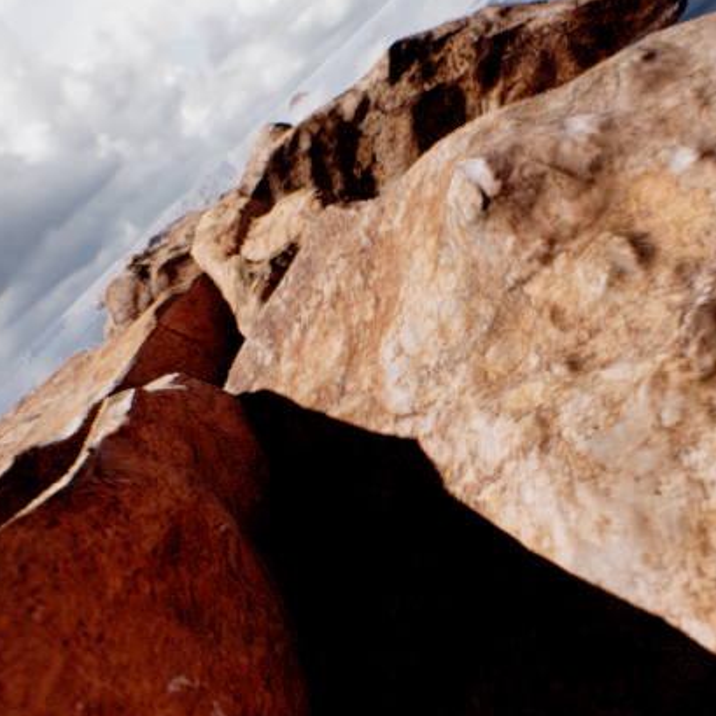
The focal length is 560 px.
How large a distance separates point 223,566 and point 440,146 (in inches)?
598

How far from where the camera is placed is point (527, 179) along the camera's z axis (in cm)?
1476

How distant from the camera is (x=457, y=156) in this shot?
740 inches

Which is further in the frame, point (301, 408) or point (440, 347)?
point (301, 408)

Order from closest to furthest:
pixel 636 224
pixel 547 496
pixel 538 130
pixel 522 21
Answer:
1. pixel 547 496
2. pixel 636 224
3. pixel 538 130
4. pixel 522 21

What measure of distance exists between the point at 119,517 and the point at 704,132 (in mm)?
15180

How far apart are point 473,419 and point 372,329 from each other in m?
6.55

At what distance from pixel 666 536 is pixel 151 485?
1018 cm

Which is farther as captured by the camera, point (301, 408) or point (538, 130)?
point (301, 408)

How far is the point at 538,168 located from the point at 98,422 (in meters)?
14.2

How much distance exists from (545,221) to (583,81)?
17.6ft

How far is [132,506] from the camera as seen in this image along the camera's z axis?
11.0 metres

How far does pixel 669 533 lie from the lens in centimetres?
904

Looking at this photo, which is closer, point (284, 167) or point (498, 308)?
point (498, 308)

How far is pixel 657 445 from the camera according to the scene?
9.89 meters

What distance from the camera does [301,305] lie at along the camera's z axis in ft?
76.4

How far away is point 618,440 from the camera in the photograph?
34.0 ft

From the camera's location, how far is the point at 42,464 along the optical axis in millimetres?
28676

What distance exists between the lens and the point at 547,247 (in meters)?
14.4

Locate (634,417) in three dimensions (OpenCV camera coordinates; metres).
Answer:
(5.39, 1.16, 10.36)

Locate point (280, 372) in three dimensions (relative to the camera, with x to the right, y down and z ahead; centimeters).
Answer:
(-301, 64, 2302)

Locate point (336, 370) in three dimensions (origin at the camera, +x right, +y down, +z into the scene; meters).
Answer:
(-0.69, 0.50, 20.60)

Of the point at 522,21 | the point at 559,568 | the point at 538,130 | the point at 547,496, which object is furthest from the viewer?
the point at 522,21
